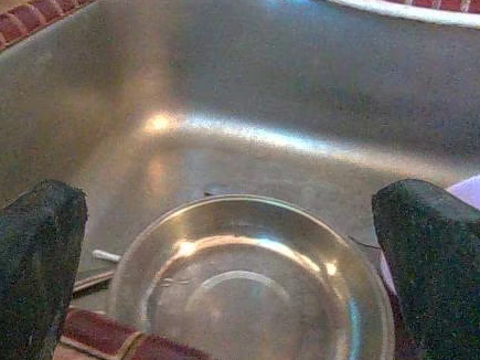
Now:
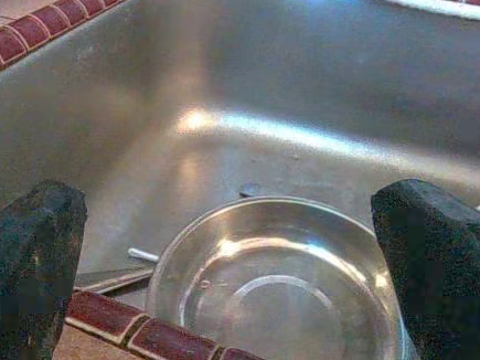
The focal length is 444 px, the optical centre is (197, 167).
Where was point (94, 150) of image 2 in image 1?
[56, 154]
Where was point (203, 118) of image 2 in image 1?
[169, 120]
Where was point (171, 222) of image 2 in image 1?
[136, 223]
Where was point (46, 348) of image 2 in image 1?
on the gripper
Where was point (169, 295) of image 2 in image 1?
[130, 294]
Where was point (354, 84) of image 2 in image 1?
[312, 84]
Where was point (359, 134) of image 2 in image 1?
[319, 132]
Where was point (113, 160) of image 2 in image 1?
[77, 164]
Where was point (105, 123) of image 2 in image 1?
[67, 127]
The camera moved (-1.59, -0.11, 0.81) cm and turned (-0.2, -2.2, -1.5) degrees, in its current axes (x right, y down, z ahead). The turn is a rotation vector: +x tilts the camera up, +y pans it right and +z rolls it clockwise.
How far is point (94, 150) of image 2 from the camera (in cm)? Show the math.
Same point in image 1: (56, 154)
Lens distortion: small
Without the rotation = (56, 154) rotated by (0.2, 2.2, 1.5) degrees = (75, 149)
Parallax in x = 75 - 94 = -19 px
Pixels from centre = 75 - 197 = -122 px
Depth = (focal length * move right - pixels from centre * move ahead) / parallax = (444 * (-1.59) - (-122) * 0.81) / (-19) = (-705.96 - (-98.82)) / (-19) = -607.14 / (-19) = 32.0 cm
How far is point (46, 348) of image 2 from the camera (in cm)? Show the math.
Same point in image 1: it moves with the camera, so can't triangulate
Depth by eye ≈ 7.7 cm
